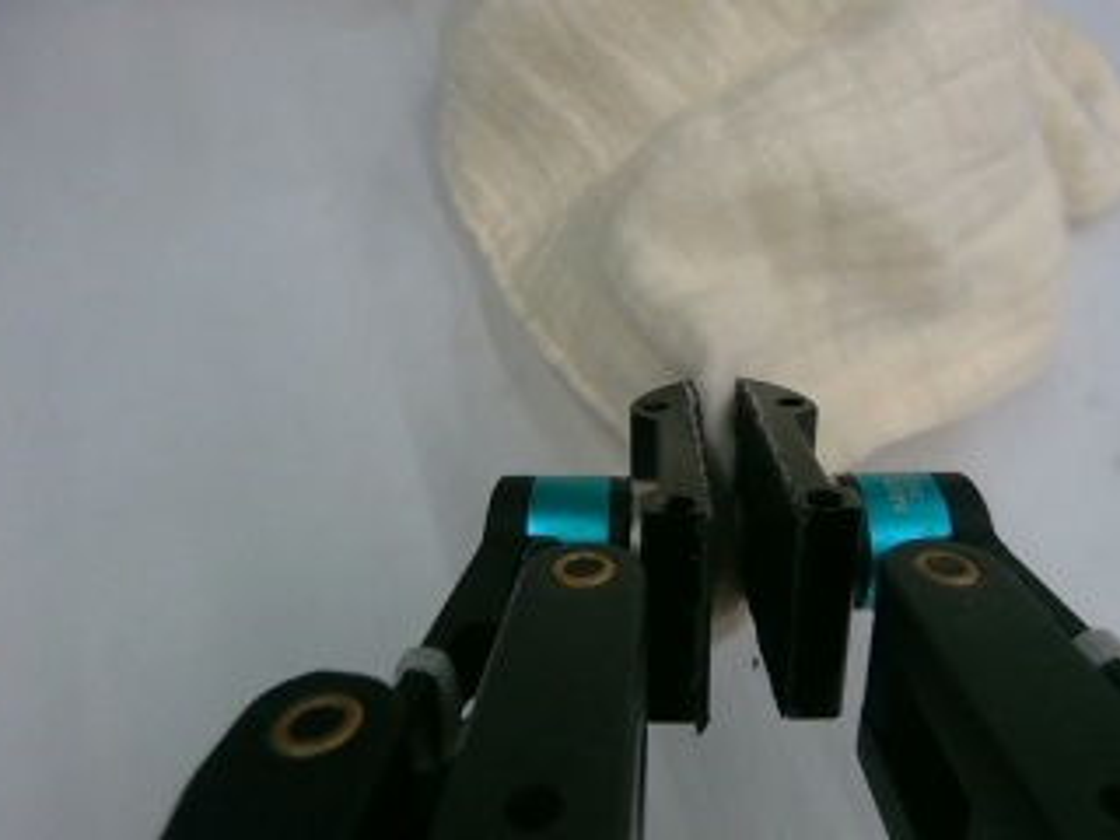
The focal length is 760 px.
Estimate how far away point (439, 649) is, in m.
0.068
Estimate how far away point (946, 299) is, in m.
0.156
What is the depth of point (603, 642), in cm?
6.0
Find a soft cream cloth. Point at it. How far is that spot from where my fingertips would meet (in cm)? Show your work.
Where the fingertips would meet: pixel (696, 463), depth ≈ 11.2 cm
Soft cream cloth: pixel (775, 183), depth ≈ 14.9 cm
Forward = object depth − fingertip depth = 14.9 − 11.2 = 3.7 cm
Right of the fingertips ≈ 1.9 cm
Down from the fingertips ≈ -5.3 cm
Straight-line distance = √(forward² + right² + down²) = √(3.7² + 1.9² + (-5.3)²) = 6.7 cm
